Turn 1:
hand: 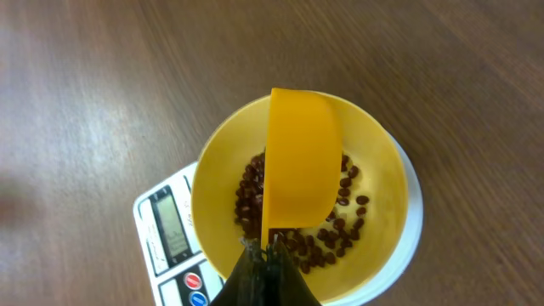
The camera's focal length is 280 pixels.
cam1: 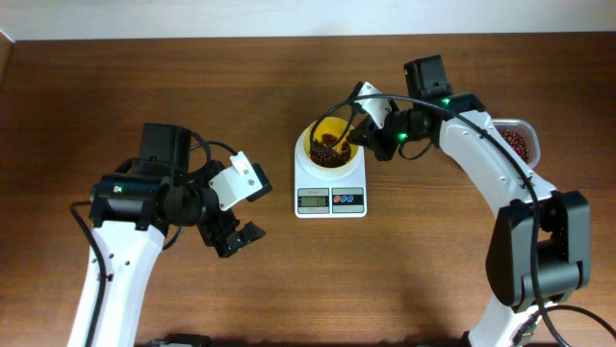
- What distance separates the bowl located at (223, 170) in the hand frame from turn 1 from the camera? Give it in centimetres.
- 18.1 centimeters.
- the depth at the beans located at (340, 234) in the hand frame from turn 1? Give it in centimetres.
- 17.5 centimeters.
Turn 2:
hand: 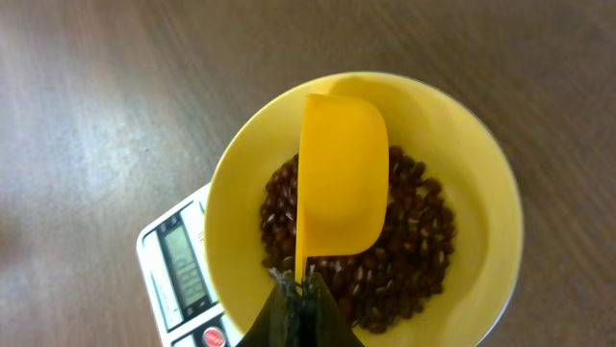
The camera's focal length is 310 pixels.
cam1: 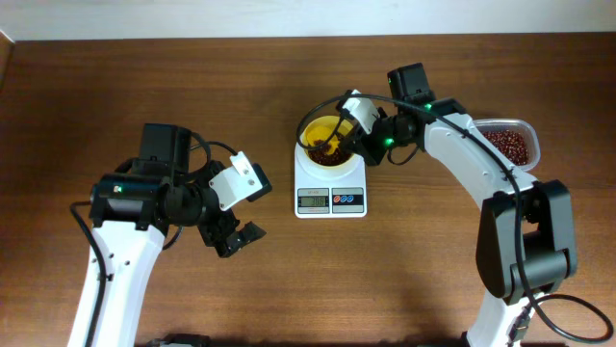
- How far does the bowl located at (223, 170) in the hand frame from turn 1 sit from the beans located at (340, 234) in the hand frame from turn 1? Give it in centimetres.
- 8.6 centimeters.
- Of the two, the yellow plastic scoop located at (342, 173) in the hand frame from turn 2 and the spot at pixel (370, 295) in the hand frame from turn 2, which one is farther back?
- The spot at pixel (370, 295) in the hand frame from turn 2.
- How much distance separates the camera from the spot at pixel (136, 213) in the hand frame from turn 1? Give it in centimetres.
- 24.6 centimeters.
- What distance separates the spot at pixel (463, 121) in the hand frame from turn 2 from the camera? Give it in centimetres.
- 11.7 centimeters.
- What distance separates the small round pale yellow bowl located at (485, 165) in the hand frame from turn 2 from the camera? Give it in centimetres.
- 11.2 centimeters.
